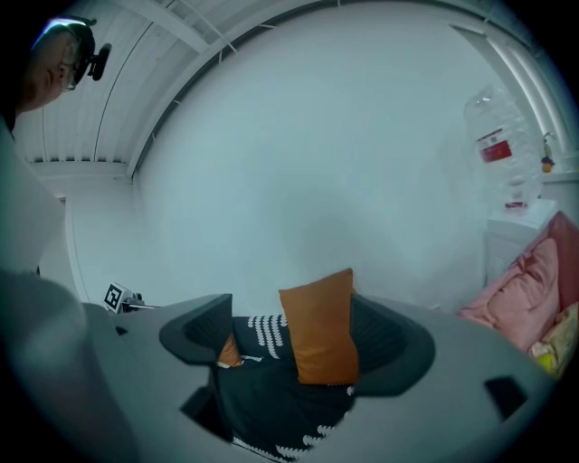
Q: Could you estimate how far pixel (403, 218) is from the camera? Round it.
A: 49 centimetres.
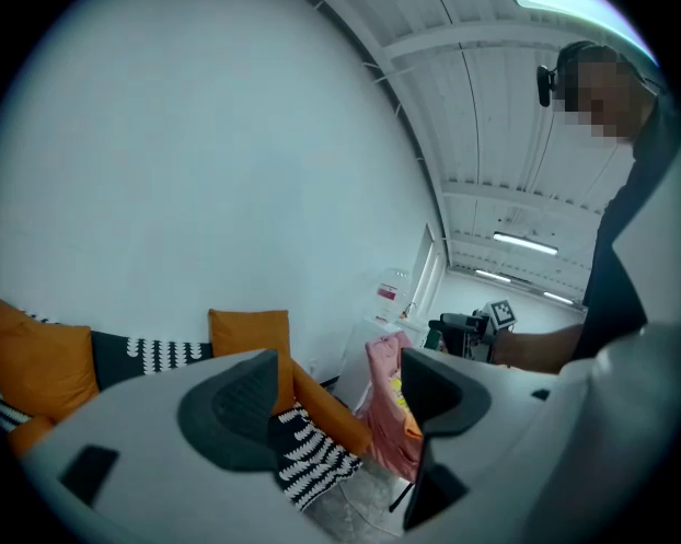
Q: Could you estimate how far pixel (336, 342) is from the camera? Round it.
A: 135 centimetres.
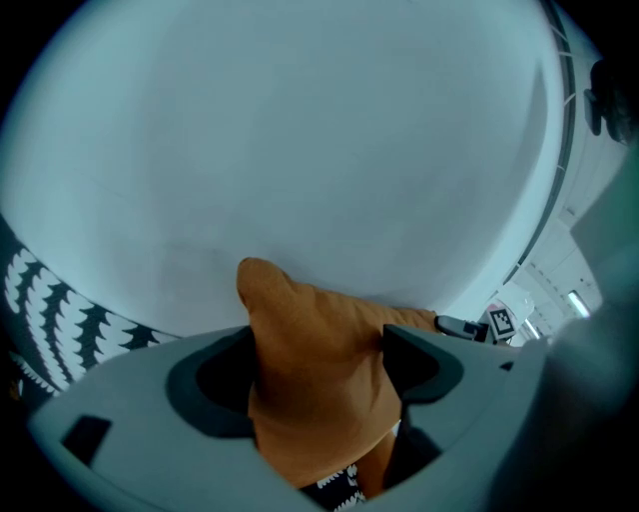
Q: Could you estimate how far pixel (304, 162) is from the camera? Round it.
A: 7 centimetres.
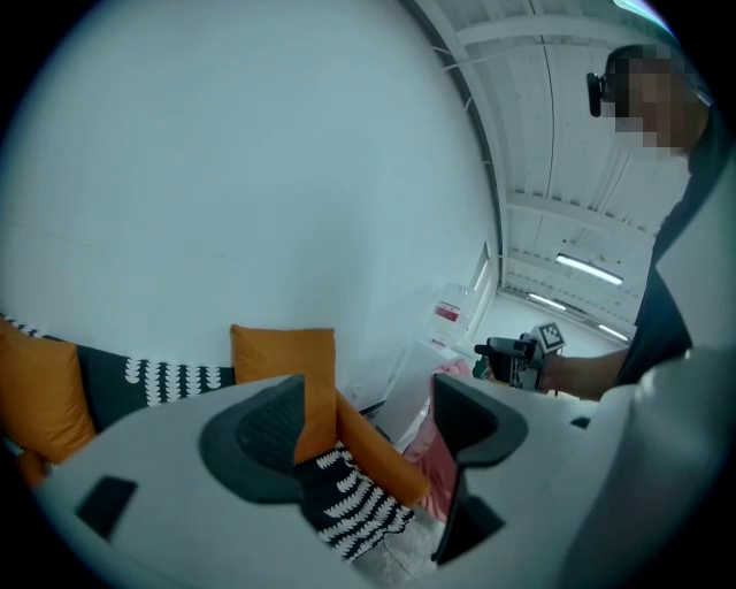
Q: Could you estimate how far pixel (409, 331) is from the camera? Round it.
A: 130 centimetres.
